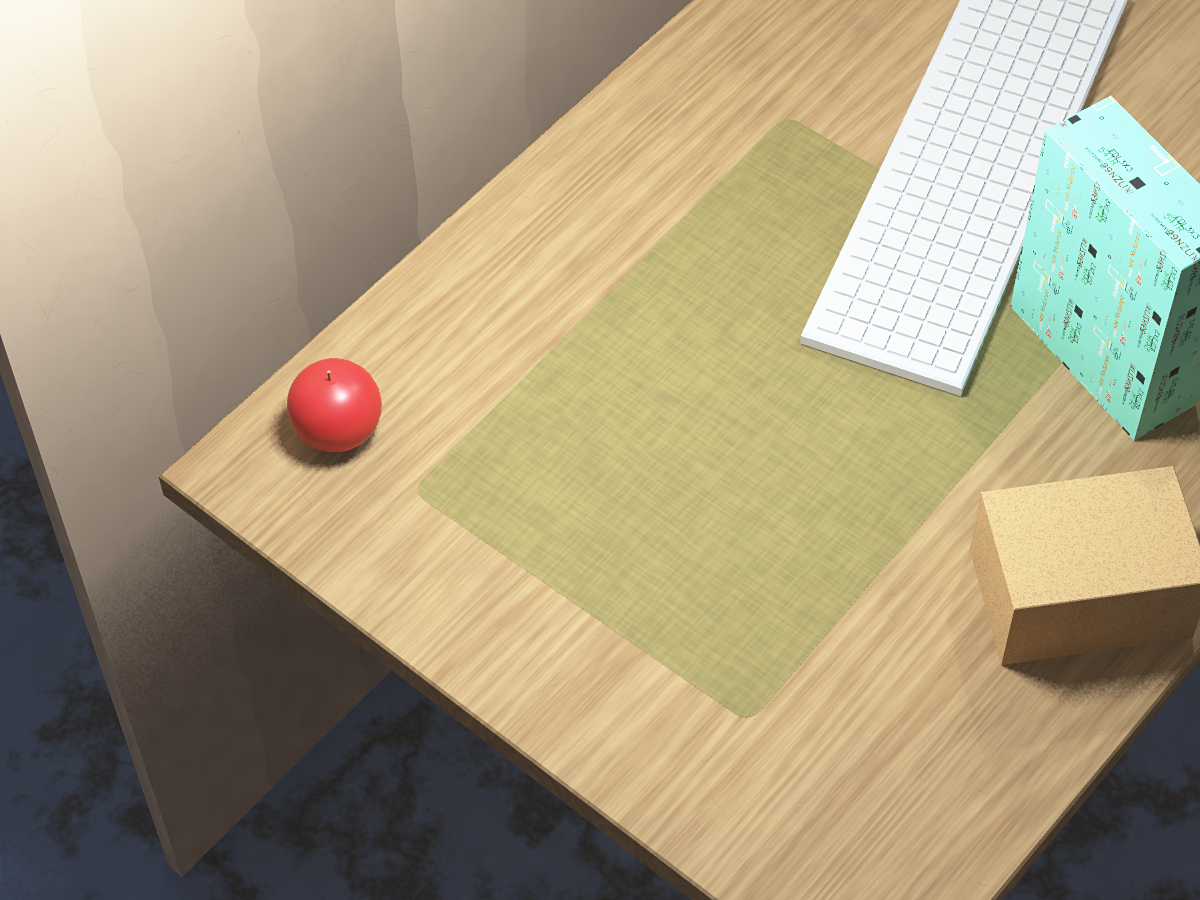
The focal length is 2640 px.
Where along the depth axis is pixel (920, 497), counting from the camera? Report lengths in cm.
about 196 cm
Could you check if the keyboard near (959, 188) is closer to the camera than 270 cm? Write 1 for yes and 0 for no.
1
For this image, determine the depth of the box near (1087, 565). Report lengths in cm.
about 183 cm
